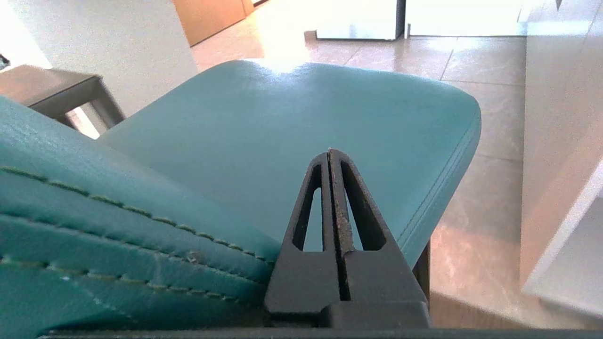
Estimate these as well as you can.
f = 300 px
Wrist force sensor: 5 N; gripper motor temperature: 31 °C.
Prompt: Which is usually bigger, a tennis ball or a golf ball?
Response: A tennis ball

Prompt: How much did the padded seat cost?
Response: I can't tell the price of the seat from the photo.

Prompt: what is distance of pixel (446, 52) to the camera
In feet, please. Number only.
Response: 6.1

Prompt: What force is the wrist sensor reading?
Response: The wrist sensor is reading a force of 5 N.

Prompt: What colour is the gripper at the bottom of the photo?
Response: Black

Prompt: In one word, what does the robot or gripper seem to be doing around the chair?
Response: Unclear

